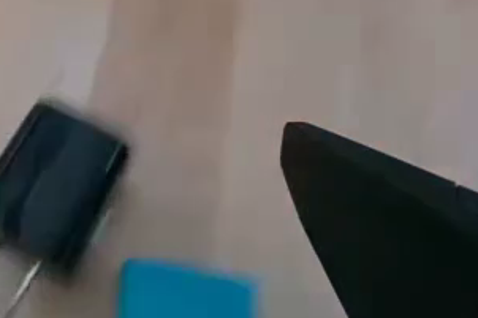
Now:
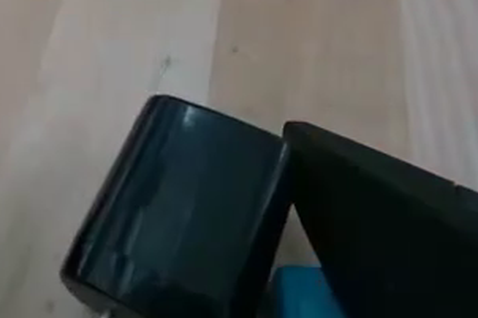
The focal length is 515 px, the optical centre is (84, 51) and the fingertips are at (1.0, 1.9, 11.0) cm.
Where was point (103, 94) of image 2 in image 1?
[8, 98]
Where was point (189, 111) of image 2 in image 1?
[59, 120]
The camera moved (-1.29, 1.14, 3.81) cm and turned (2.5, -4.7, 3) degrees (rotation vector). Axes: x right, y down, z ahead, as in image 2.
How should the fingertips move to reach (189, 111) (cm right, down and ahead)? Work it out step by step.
Same point in image 1: (59, 120)
Lens distortion: small
Corrected for the turn = (59, 120) rotated by (-2.5, 4.7, -3) degrees = (105, 143)
Disparity in x = 105 - 189 = -84 px
Pixels from centre = 105 - 84 = 21 px
Depth = (focal length × move right - pixels from centre × move ahead) / disparity = (515 × (-1.29) - 21 × 3.81) / (-84) = (-664.35 - 80.01) / (-84) = -744.36 / (-84) = 8.9 cm
Right of the camera = (x - centre x) × depth / focal length = (189 - 84) × 8.9 / 515 = 1.8 cm
Down from the camera = (y - centre y) × depth / focal length = (111 - 51) × 8.9 / 515 = 1.0 cm
From the fingertips = (right, down, depth) - fingertips = (1.8, 1.0, 8.9) - (1.0, 1.9, 11.0) = (0.8, -0.9, -2.1) cm
Between the fingers? maybe
